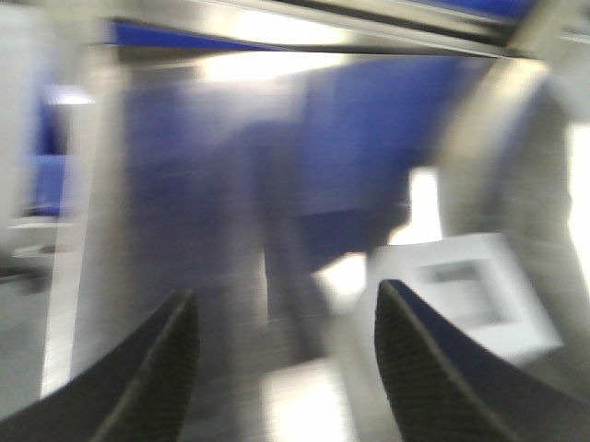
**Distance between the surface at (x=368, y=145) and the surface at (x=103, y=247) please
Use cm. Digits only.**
28.5

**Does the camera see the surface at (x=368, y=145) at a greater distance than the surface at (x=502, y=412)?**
yes

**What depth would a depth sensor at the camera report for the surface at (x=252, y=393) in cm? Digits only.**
30.9

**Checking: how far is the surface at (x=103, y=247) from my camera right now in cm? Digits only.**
35.7

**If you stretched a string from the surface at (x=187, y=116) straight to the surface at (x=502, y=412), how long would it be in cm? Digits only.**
44.0

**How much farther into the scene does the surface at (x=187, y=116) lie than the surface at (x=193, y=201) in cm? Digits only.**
6.6

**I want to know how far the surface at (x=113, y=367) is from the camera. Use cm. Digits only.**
8.1

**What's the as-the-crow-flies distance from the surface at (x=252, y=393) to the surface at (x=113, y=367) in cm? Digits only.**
24.9

